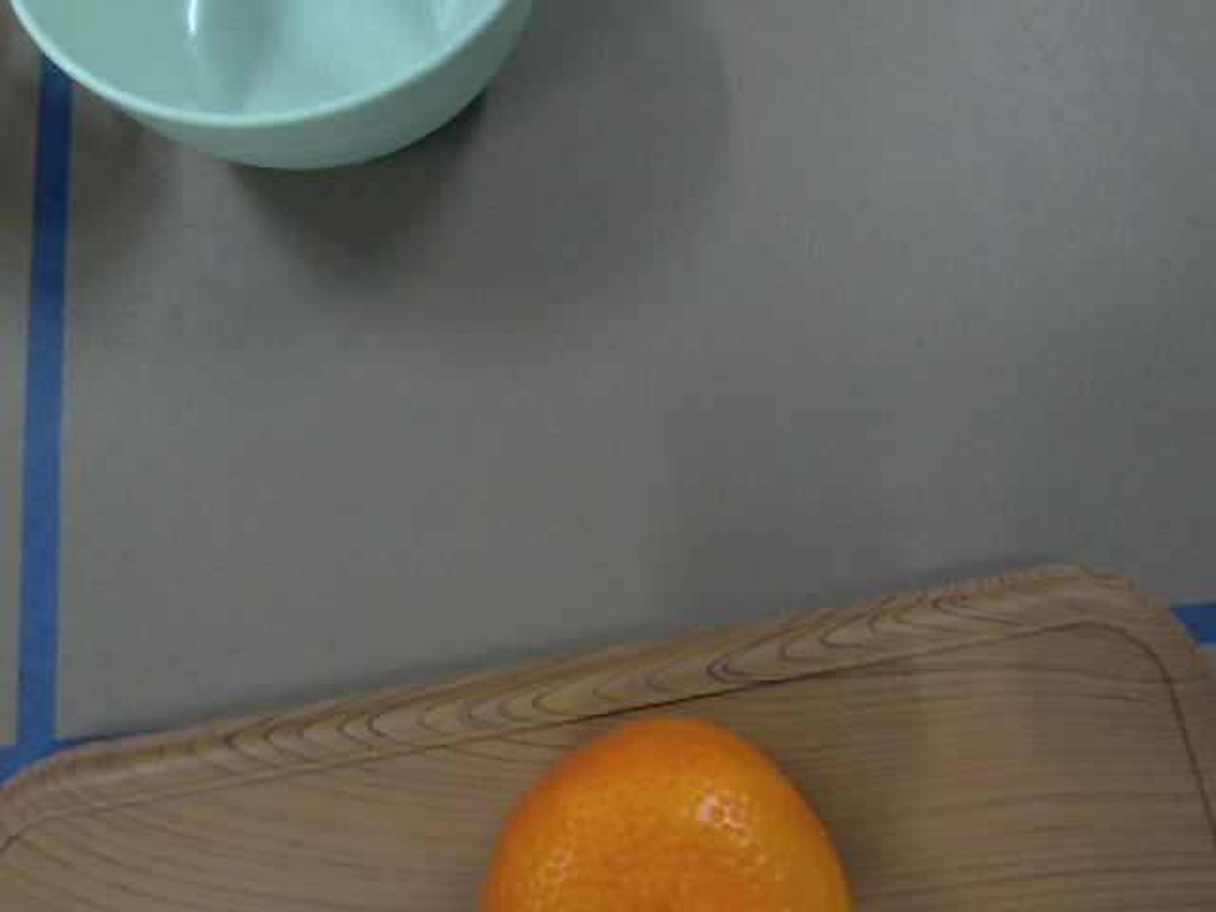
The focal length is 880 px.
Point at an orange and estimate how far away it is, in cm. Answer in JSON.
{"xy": [665, 816], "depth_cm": 15.2}
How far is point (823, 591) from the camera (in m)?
0.218
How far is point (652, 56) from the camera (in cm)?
25.7
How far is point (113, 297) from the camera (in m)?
0.244
